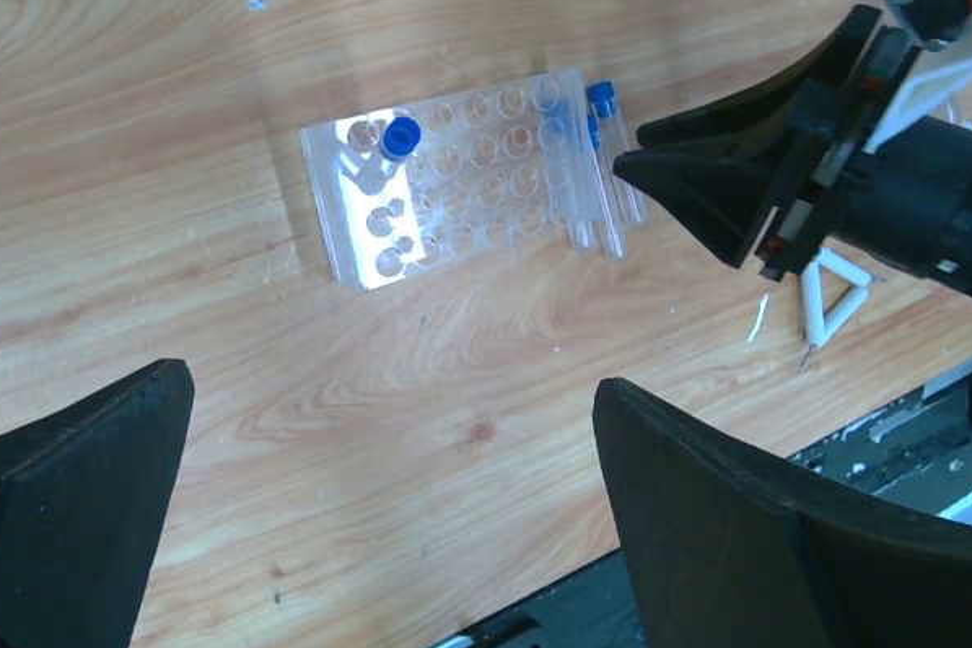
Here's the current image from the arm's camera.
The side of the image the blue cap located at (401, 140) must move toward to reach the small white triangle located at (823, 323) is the right.
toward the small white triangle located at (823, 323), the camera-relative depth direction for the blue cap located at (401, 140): farther
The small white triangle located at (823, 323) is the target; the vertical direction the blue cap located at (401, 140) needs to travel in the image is down.
